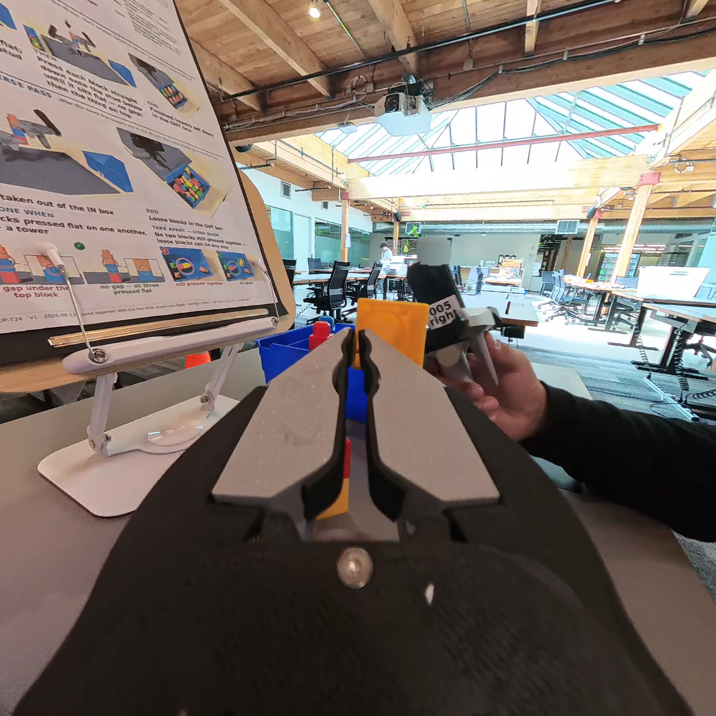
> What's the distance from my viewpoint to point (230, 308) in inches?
Approx. 14.1 inches.
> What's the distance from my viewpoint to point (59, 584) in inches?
Approx. 8.4 inches.
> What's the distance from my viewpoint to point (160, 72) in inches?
Approx. 13.7 inches.
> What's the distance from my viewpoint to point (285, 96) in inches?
Approx. 169.4 inches.
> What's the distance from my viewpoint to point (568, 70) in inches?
Approx. 124.1 inches.
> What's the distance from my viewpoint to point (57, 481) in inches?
Approx. 12.0 inches.
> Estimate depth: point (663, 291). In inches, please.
Approx. 141.6 inches.
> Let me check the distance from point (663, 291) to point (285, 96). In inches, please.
Approx. 220.4 inches.
